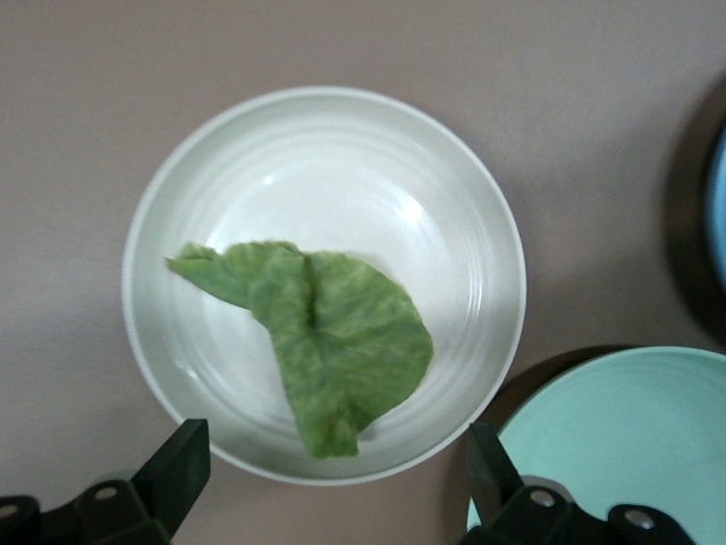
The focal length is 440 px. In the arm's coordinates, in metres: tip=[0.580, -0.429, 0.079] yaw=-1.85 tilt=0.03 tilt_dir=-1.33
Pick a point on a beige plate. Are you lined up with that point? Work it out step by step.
Beige plate: pixel (340, 170)
Spot straight below the gripper: (343, 387)
Error right in the image ≈ 0.001 m
Error up in the image ≈ 0.114 m
Image right, in the arm's axes = (cos(yaw), sin(yaw)) = (cos(-1.85), sin(-1.85)) = (-0.276, -0.961)
Image up, in the arm's axes = (-sin(yaw), cos(yaw)) = (0.961, -0.276)
Move = error right · image right + error up · image up = 0.001 · (-0.276, -0.961) + 0.114 · (0.961, -0.276) = (0.109, -0.032) m
Target = tip + move = (0.580, -0.429) + (0.109, -0.032) = (0.689, -0.461) m
Distance to move = √(0.109² + (-0.032)²) = 0.114 m
Lined up (within 0.02 m)? 0.114 ≥ 0.02, so no
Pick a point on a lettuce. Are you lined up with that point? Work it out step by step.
Lettuce: pixel (329, 341)
Spot straight below the gripper: (343, 387)
Error right in the image ≈ -0.007 m
Error up in the image ≈ 0.025 m
Image right, in the arm's axes = (cos(yaw), sin(yaw)) = (cos(-1.85), sin(-1.85)) = (-0.276, -0.961)
Image up, in the arm's axes = (-sin(yaw), cos(yaw)) = (0.961, -0.276)
Move = error right · image right + error up · image up = -0.007 · (-0.276, -0.961) + 0.025 · (0.961, -0.276) = (0.026, 0.000) m
Target = tip + move = (0.580, -0.429) + (0.026, 0.000) = (0.606, -0.429) m
Distance to move = √(0.026² + 0.000²) = 0.026 m
Lined up (within 0.02 m)? 0.026 ≥ 0.02, so no
